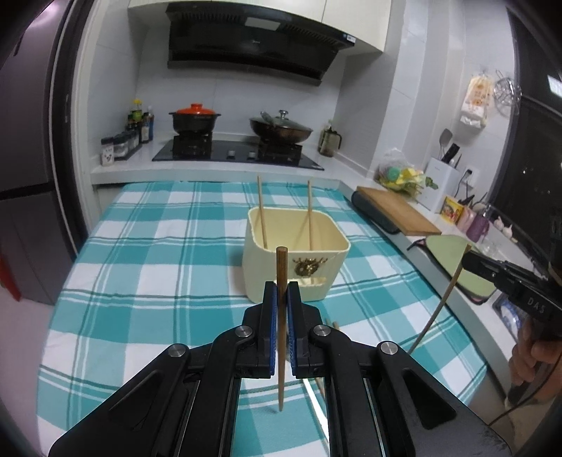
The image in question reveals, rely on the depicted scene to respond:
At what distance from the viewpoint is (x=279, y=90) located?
109.0 centimetres

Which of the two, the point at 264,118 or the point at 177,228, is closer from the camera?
the point at 177,228

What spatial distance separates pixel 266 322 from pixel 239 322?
0.866 feet

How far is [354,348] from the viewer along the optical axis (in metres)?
0.073

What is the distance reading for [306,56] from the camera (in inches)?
33.97

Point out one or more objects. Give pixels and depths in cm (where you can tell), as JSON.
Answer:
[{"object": "dark brown chopstick", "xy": [281, 316]}, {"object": "red-lidded pot", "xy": [194, 117], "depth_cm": 77.5}, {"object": "lidded wok", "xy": [281, 128], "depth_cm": 86.5}]

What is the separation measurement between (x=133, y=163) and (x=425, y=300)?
41.25 inches

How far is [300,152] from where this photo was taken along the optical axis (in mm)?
1014

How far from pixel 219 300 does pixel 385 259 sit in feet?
1.438

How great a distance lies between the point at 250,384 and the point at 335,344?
24.0 cm

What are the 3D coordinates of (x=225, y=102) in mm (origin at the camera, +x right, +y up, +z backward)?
(-308, 743, -1054)

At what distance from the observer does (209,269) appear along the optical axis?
40.6 centimetres

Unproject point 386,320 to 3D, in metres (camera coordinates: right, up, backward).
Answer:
(0.212, -0.174, -0.367)

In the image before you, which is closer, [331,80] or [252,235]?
[252,235]

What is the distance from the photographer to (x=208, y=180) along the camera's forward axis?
0.732 meters

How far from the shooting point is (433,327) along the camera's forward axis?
0.356 meters

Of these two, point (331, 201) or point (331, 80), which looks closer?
point (331, 201)

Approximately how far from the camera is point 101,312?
0.254 metres
